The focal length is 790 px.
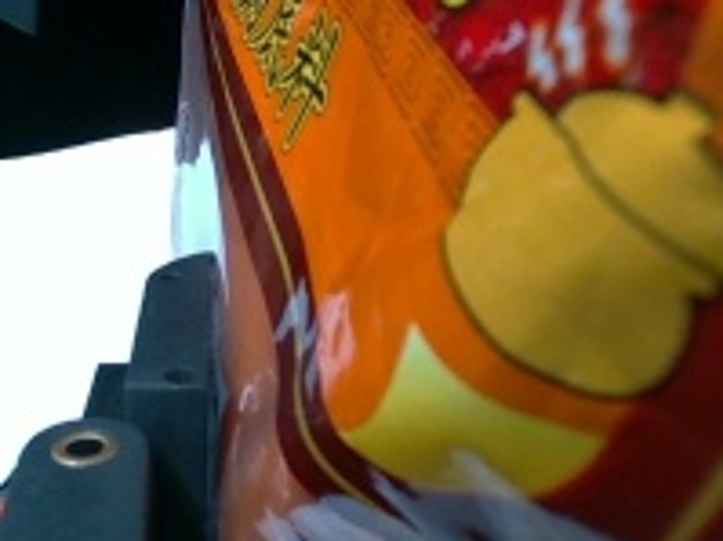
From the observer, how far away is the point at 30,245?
20.08 inches

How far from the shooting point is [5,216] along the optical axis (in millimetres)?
531

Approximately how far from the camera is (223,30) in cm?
9.3

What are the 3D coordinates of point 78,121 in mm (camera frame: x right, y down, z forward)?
(-311, -164, 828)

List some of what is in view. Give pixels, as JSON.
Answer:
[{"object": "bag", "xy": [583, 245]}]

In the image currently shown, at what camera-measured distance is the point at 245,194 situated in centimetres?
8.5

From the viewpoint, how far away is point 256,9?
0.086m

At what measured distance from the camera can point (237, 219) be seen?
88mm

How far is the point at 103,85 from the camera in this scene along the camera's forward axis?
84.9 centimetres

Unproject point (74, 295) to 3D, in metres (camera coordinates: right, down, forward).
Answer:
(-0.182, 0.016, 0.480)

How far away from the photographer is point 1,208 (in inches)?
21.07
